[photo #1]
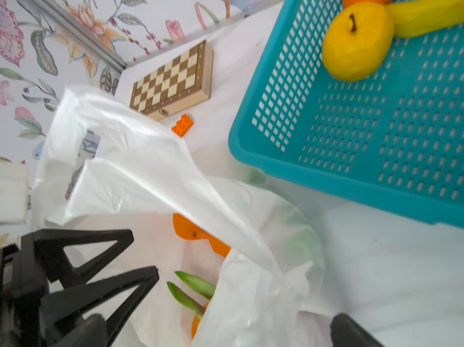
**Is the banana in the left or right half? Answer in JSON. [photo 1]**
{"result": "right"}

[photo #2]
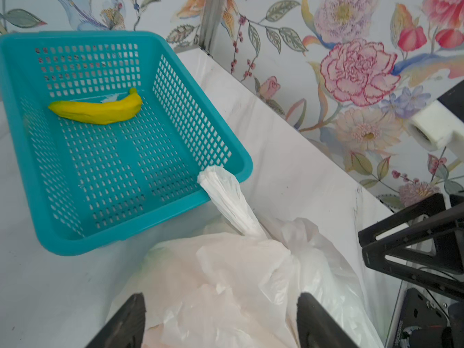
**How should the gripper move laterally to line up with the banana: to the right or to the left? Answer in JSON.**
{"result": "left"}

